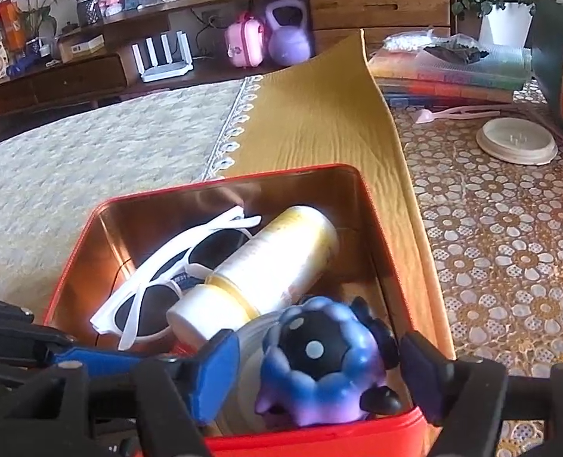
Range to the surface at column 13, row 283?
I'd estimate 34.7cm.
what is distance of the surface at column 96, row 277 to the camera
Estimated at 27.0cm.
farther from camera: the surface at column 394, row 80 or the surface at column 293, row 19?
That would be the surface at column 293, row 19.
What depth does the camera see the surface at column 384, row 12 at?
Roughly 142.9cm.
